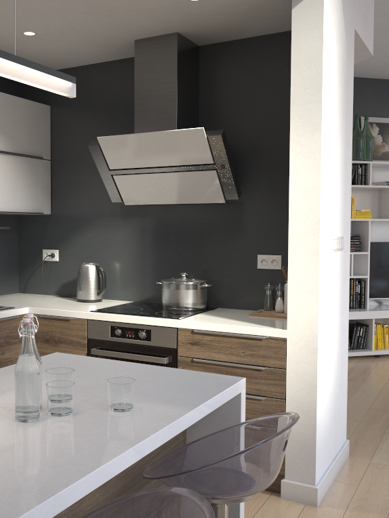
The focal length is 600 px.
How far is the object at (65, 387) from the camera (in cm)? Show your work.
Opposite edges: (15, 379), (133, 379)
Physical size ≈ 32.0 cm
Size in the image = 133 − 15 = 118 px
Depth = focal length × physical size / size in the image = 600 × 32.0 / 118 = 162.7 cm
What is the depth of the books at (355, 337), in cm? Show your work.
Opposite edges: (355, 322), (354, 349)
Physical size ≈ 28.7 cm
Size in the image = √((355 − 354)² + (349 − 322)²) = 27 px
Depth = focal length × physical size / size in the image = 600 × 28.7 / 27 = 637.8 cm
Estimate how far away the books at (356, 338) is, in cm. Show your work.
Opposite edges: (358, 326), (353, 348)
Physical size ≈ 24.3 cm
Size in the image = √((358 − 353)² + (348 − 326)²) = 23 px
Depth = focal length × physical size / size in the image = 600 × 24.3 / 23 = 633.9 cm
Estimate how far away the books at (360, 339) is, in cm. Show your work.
Opposite edges: (361, 326), (359, 349)
Physical size ≈ 24.8 cm
Size in the image = √((361 − 359)² + (349 − 326)²) = 23 px
Depth = focal length × physical size / size in the image = 600 × 24.8 / 23 = 647.0 cm
